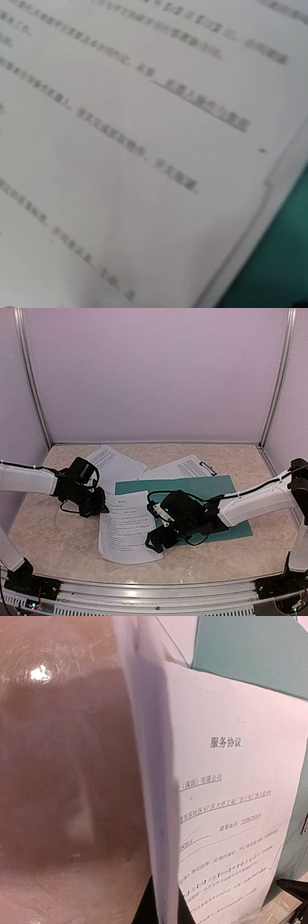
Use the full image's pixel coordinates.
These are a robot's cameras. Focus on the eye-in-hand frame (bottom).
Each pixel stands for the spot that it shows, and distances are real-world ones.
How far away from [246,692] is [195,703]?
0.132 feet

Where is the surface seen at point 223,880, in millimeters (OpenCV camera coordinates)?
(56, 89, 163)

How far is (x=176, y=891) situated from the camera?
0.077 meters

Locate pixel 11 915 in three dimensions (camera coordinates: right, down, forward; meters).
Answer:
(-0.077, 0.077, 0.087)

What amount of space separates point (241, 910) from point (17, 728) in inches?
10.36

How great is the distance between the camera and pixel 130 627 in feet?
0.272

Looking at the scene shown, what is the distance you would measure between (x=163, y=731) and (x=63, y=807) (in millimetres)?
56

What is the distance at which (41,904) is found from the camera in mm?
94

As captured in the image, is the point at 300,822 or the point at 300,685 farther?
the point at 300,822

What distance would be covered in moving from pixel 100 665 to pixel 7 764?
53 mm

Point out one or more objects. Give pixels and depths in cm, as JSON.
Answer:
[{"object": "top sheet", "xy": [229, 808], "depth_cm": 13.9}]

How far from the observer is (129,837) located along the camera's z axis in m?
0.110

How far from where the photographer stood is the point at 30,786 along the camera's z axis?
8.1cm

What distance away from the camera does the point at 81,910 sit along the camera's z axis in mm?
107

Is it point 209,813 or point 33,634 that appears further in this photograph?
point 209,813

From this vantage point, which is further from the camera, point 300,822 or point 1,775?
point 300,822

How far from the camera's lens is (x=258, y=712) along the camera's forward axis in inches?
5.18

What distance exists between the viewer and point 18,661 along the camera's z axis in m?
0.067
